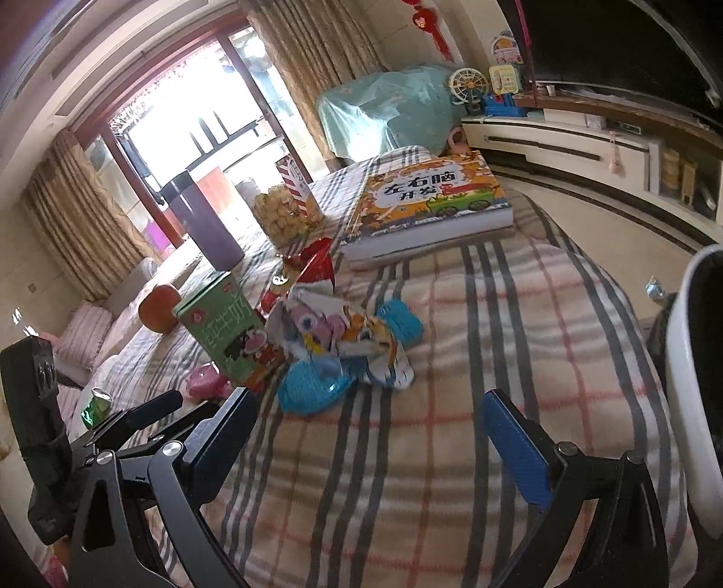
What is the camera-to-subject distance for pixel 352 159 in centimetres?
192.5

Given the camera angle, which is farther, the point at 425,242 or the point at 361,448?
the point at 425,242

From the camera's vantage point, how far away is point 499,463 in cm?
10.4

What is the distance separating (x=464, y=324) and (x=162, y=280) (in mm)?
1740

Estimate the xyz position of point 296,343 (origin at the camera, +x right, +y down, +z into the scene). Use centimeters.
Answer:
(-3.6, 1.7, 13.7)

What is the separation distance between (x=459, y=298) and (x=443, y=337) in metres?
0.031

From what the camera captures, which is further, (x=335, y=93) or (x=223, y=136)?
(x=223, y=136)

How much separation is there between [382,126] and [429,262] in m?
1.529

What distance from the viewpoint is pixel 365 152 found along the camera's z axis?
1681mm

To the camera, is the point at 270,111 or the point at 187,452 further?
the point at 270,111

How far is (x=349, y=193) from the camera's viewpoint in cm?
44.2

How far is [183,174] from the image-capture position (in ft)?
1.130

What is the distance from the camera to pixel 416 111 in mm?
1323

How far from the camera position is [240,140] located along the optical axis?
9.523ft

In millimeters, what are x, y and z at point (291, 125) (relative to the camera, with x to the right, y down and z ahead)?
(-672, -1649, 2008)

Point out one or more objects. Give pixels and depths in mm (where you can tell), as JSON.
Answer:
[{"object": "picture book", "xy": [429, 204], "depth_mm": 247}, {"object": "crumpled wrapper", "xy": [344, 333], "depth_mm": 131}, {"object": "white bin", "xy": [691, 385]}]

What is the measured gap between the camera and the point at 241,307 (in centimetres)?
18.4

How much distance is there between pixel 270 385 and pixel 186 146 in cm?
397.2
